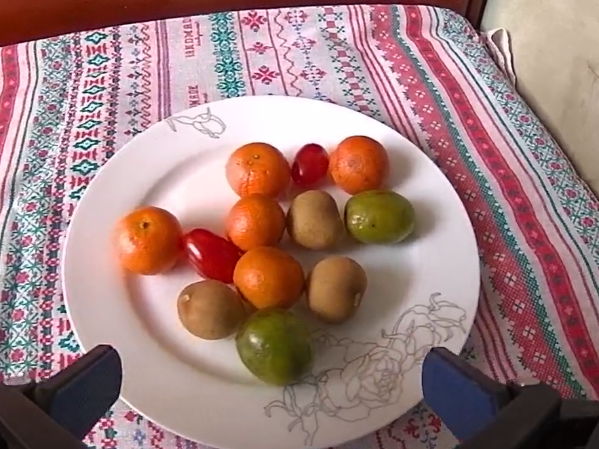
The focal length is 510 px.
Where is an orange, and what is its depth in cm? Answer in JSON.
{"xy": [268, 275], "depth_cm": 21.3}
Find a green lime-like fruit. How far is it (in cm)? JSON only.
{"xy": [272, 339], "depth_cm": 19.3}
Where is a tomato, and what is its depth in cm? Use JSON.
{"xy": [211, 253], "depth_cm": 22.8}
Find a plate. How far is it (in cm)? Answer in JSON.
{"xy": [193, 385], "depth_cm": 20.4}
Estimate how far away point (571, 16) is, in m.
0.28
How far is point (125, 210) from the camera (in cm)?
25.6
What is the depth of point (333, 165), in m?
0.26
